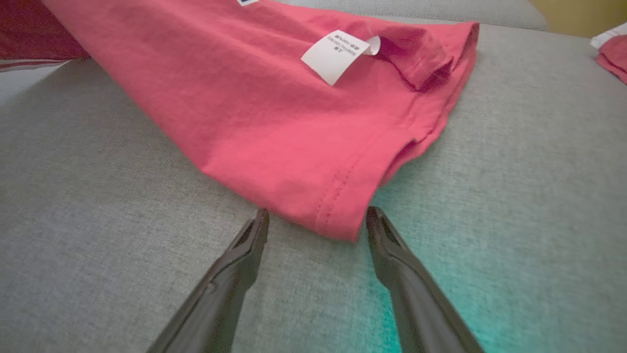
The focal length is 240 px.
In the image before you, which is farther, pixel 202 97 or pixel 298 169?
pixel 202 97

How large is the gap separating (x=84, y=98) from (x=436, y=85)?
0.267m

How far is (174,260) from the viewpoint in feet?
0.356

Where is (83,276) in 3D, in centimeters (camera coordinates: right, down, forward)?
(-10.8, 3.8, 10.9)

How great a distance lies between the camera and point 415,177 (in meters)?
0.119

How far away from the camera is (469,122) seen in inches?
5.49

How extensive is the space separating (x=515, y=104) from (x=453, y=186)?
0.088m

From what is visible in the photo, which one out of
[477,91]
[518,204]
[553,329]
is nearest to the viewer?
[553,329]

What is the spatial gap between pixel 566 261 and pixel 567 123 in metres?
0.096

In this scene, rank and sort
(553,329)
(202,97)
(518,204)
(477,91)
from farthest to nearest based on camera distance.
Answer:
1. (477,91)
2. (202,97)
3. (518,204)
4. (553,329)

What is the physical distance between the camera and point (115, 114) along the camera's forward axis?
0.560 ft

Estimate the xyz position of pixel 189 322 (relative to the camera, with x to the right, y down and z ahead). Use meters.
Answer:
(-0.031, 0.031, 0.060)

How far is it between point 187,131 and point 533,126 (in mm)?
198

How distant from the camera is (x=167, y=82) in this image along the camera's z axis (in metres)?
0.135

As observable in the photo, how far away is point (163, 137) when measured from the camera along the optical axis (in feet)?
0.497

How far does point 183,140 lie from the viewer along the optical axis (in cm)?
13.3

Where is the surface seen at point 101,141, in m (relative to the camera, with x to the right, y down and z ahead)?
(-0.141, -0.036, 0.155)

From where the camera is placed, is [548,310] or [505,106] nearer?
[548,310]

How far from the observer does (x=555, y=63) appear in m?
0.187

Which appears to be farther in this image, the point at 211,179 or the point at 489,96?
the point at 489,96

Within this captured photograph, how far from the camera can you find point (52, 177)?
0.143m

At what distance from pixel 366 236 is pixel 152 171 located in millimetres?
123

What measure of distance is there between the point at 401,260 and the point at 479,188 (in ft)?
0.221
